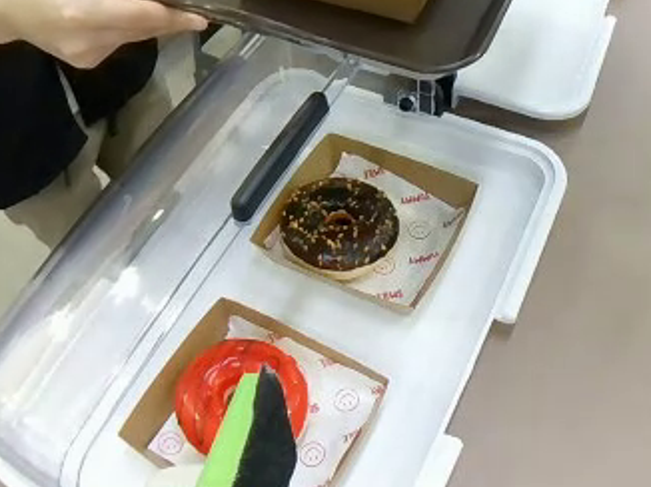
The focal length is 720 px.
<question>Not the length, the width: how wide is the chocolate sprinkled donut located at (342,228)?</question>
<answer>approx. 0.092 m</answer>
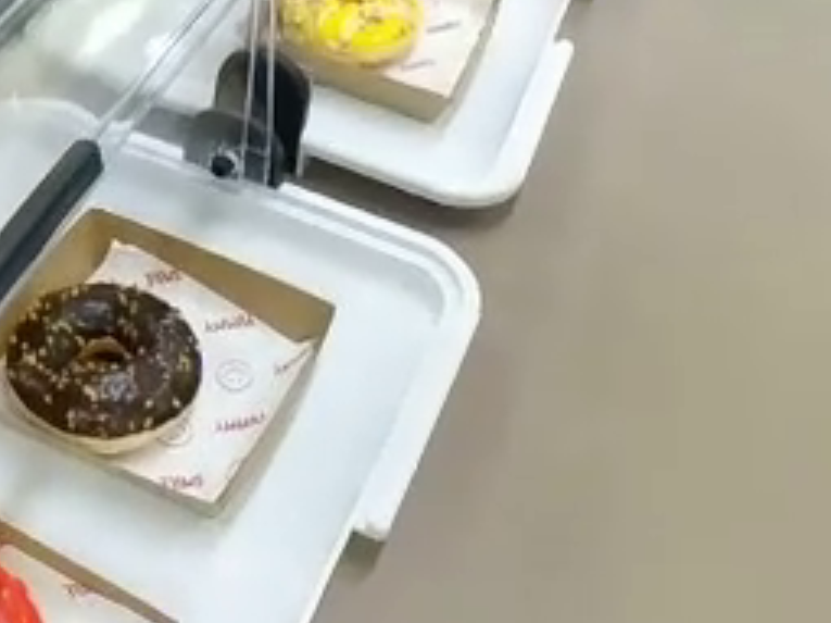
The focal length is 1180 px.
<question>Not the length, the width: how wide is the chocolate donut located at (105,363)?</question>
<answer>approx. 0.090 m</answer>
